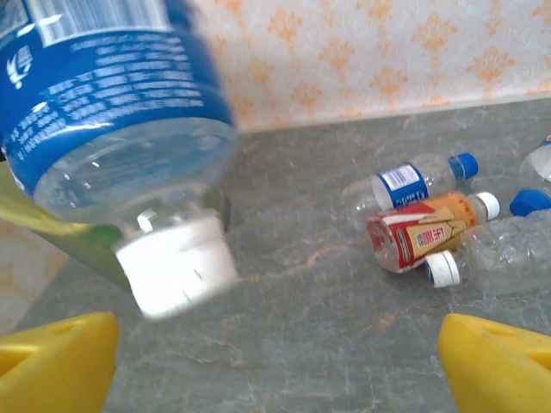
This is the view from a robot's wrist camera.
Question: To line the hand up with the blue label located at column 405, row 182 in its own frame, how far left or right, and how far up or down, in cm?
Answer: 13.7 cm to the right, 6.7 cm down

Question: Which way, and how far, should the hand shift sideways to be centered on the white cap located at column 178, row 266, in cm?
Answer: 2.7 cm to the left

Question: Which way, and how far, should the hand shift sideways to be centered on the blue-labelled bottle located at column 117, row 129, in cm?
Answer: 3.7 cm to the left

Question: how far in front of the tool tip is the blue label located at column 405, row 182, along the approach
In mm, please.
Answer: 270 mm

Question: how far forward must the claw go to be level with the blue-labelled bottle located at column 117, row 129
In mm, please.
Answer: 8 mm

